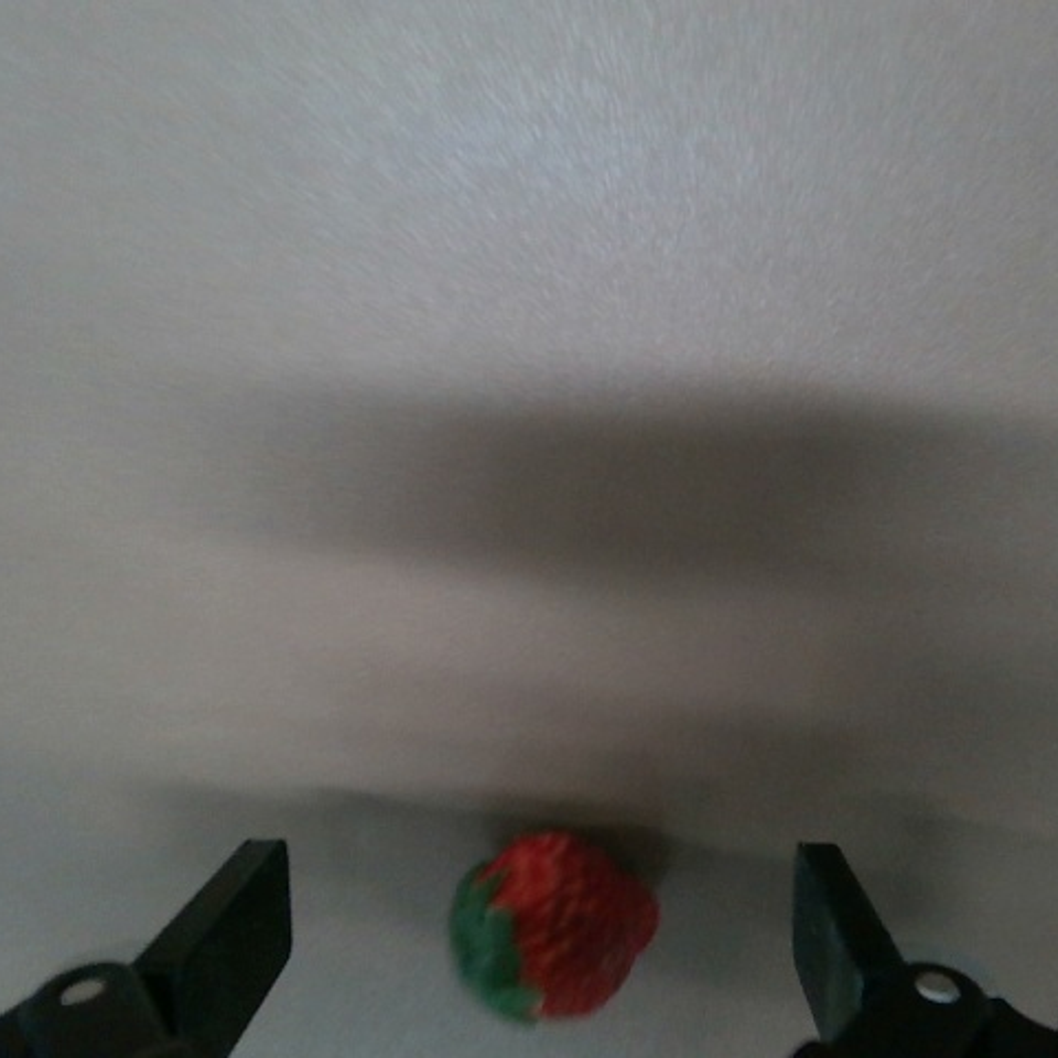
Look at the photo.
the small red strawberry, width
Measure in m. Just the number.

0.031

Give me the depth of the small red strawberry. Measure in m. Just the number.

0.143

